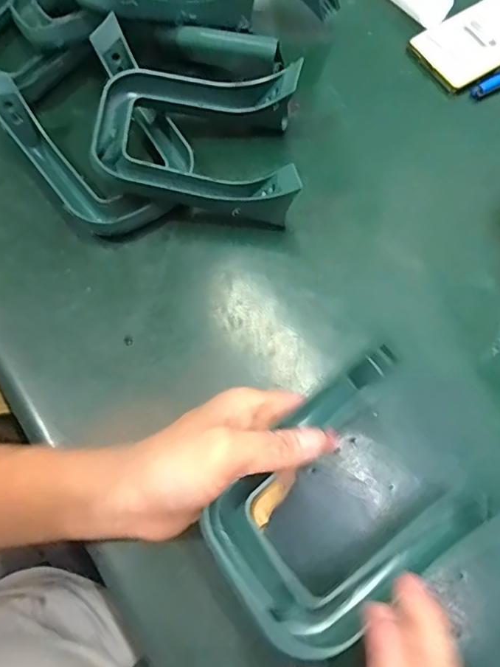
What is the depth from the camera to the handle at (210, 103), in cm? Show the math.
Opposite edges: (94, 164), (294, 165)
True size parallel to the image plane ≈ 16.8 cm
Size in pixels = √((294 − 94)² + (165 − 164)²) = 200 px
Focal length ≈ 480 px
Distance = focal length × true size / size in pixels = 480 × 16.8 / 200 = 40.3 cm
